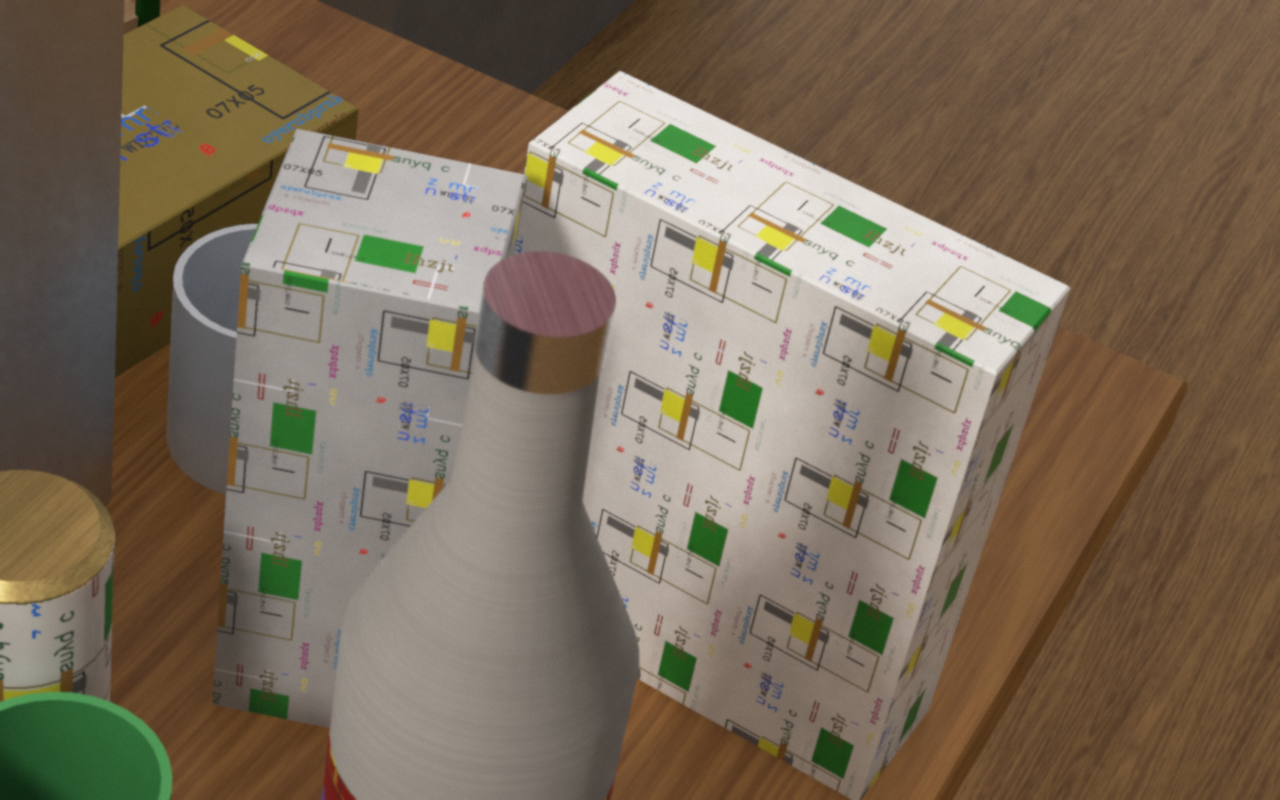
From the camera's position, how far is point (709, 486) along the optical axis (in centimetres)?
83.8

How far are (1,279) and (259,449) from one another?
93mm

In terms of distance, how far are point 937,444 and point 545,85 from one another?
202.6 cm

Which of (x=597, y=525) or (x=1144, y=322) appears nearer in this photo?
(x=597, y=525)

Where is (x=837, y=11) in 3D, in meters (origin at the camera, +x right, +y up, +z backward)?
(0.226, 0.444, -2.964)

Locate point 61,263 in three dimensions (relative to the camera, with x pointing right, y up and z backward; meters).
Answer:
(-0.180, 0.042, -0.806)

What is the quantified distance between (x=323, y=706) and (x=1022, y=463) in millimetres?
314

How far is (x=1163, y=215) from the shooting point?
108.60 inches

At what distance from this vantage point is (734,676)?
0.88 meters

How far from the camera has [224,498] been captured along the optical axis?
3.093 ft

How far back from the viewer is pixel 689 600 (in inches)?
34.30

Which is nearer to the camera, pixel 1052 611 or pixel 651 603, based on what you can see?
pixel 651 603

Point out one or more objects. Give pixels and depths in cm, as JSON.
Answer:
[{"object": "box", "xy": [344, 395], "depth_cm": 77.1}]

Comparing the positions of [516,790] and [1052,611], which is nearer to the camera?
[516,790]

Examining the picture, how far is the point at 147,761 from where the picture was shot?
73.6 cm

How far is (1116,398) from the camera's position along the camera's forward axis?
1065 mm

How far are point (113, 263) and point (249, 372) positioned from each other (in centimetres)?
11.2

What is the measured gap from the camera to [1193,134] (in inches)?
113.60
